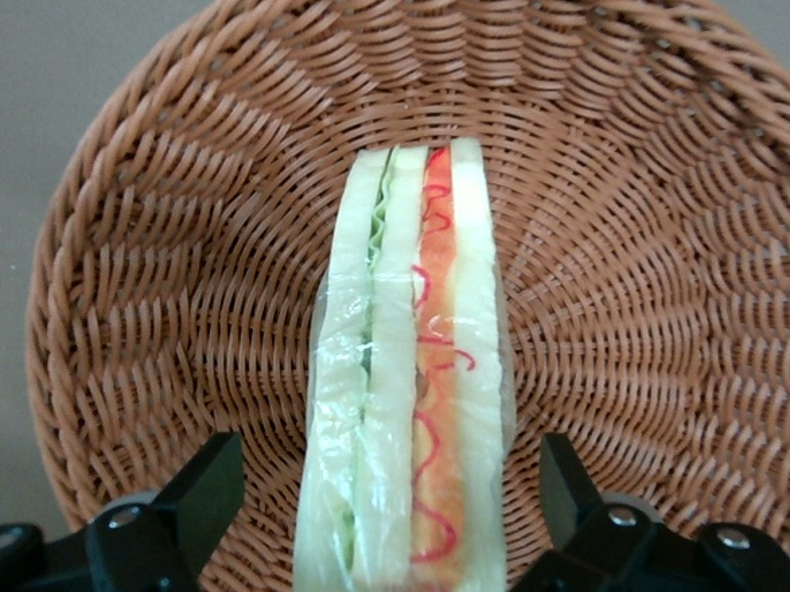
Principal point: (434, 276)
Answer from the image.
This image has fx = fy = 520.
**Find the displacement vector from the gripper fingertips to the sandwich, in centimeters, with components along the camera axes, x right, y down, z forward.**
(0.5, -2.6, -3.0)

